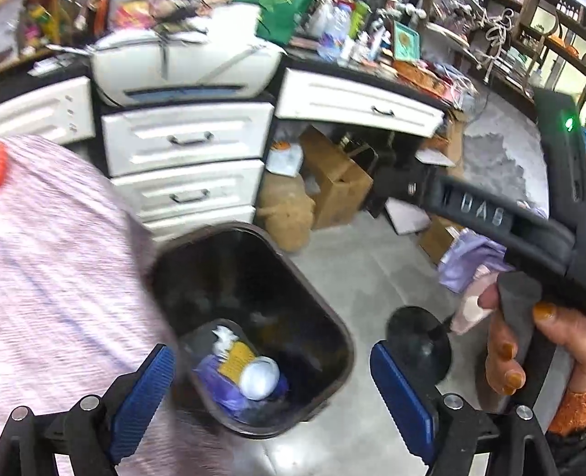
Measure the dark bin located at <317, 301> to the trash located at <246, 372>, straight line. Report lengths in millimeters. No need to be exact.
253 mm
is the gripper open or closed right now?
it's open
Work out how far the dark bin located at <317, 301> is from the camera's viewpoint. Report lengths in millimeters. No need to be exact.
382 mm
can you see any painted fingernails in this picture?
yes, a hand on the right has orange nail polish.
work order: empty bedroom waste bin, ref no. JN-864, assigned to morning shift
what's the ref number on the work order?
JN-864
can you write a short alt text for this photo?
a gripper reaches over a black bin on a grey floor, with white drawers and a patterned cloth nearby.
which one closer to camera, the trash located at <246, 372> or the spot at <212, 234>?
The spot at <212, 234>
